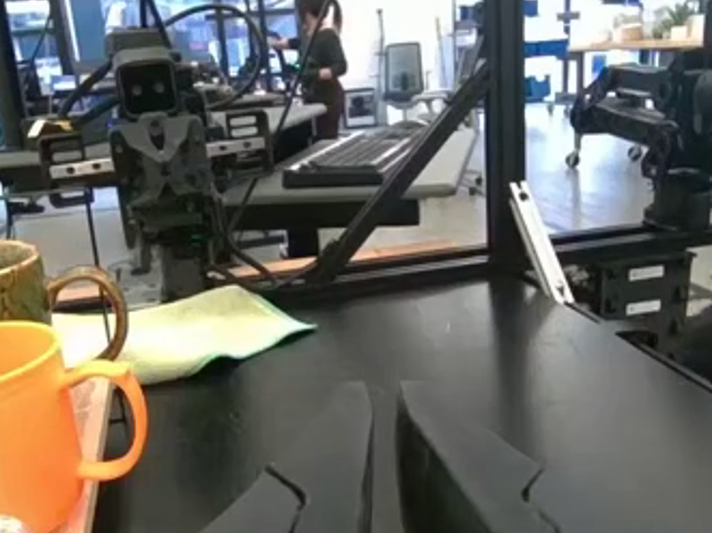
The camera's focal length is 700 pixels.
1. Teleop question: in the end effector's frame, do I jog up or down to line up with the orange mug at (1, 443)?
Move down.
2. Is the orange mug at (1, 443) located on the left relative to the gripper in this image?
yes
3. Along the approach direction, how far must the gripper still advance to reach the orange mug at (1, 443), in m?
The orange mug at (1, 443) is 0.15 m ahead.
